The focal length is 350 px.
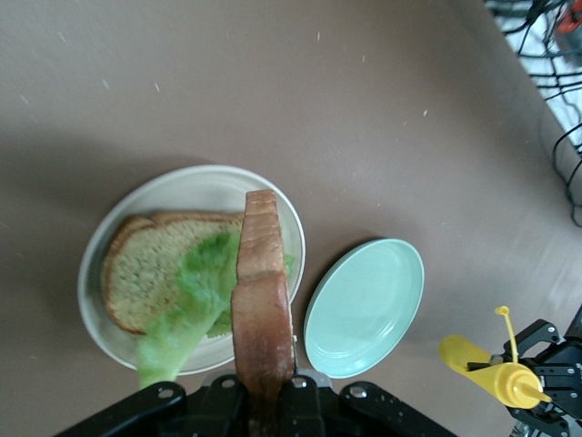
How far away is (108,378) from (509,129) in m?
0.62

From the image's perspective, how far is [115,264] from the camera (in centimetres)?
26.5

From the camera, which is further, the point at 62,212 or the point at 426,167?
the point at 426,167

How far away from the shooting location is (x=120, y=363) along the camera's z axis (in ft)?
1.05

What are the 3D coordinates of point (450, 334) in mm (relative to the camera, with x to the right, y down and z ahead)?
(293, 210, 656)

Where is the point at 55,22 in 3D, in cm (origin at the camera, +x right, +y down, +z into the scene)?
(-15.1, -12.7, 22.3)

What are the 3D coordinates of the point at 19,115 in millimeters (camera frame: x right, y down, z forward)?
(-178, -70, 227)

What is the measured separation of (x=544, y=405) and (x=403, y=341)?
0.639ft

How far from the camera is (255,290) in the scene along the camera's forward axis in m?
0.12

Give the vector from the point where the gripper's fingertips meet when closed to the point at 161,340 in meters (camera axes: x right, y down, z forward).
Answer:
(-0.096, 0.033, 0.118)

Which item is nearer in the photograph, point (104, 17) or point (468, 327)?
point (104, 17)

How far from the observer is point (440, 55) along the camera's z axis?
0.41 m

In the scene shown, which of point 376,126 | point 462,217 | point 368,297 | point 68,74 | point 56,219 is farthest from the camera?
point 462,217

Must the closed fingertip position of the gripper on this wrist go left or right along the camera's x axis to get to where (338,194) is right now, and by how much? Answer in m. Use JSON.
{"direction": "right", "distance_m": 0.060}

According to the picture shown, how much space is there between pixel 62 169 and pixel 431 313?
56.0 cm

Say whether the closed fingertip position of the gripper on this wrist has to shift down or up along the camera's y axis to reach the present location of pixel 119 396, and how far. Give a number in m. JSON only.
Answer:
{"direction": "down", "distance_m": 0.102}

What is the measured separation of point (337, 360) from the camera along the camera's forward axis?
47.7 cm

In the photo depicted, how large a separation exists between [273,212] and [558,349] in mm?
455

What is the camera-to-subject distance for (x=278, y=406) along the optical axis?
106 mm

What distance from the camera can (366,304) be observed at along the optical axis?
0.48m

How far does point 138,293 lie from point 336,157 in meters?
0.23

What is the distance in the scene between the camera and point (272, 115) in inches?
12.69

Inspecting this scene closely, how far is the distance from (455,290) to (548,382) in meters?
0.21

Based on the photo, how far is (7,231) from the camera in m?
0.24

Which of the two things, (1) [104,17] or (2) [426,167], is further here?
(2) [426,167]

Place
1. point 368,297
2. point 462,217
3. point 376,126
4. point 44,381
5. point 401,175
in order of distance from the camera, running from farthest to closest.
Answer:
point 462,217 → point 368,297 → point 401,175 → point 376,126 → point 44,381

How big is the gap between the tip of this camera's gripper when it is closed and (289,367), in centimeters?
5.1
